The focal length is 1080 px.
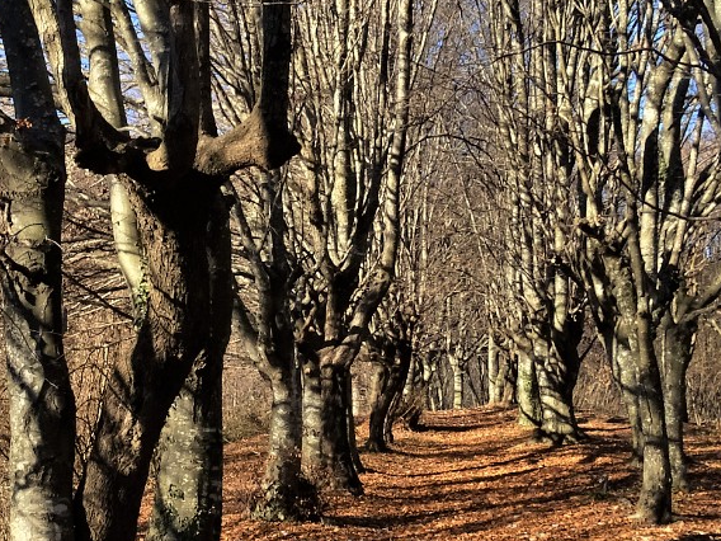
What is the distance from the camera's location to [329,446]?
13.4 m

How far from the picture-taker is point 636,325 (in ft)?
33.3

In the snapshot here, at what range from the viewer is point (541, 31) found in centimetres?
1359

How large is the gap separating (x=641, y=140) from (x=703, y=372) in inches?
899

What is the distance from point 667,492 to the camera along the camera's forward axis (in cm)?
941

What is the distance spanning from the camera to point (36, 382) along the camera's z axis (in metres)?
4.47

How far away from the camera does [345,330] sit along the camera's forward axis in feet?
42.5

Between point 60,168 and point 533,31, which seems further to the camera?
point 533,31

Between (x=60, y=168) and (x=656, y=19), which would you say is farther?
(x=656, y=19)

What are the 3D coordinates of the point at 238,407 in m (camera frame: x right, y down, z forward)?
(-3.00, 3.32, 25.94)

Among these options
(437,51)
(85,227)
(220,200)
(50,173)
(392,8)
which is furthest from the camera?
(437,51)

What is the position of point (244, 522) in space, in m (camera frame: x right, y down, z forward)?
(-1.18, 2.55, 10.79)

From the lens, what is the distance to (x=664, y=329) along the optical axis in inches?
434

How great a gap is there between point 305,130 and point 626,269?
3608 millimetres

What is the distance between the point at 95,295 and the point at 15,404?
3.84m

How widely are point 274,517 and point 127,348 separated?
5553 mm

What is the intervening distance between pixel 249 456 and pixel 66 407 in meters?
13.0

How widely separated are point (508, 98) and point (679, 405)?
574cm

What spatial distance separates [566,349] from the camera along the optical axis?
1903 centimetres

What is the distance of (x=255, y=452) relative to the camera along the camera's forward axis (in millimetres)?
17839

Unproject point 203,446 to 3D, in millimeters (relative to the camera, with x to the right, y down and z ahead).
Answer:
(-1101, 1231, 7435)

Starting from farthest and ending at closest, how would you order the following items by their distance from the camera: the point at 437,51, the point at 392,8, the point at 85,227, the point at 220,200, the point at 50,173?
the point at 437,51 > the point at 392,8 > the point at 85,227 > the point at 220,200 > the point at 50,173

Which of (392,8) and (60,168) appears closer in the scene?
(60,168)
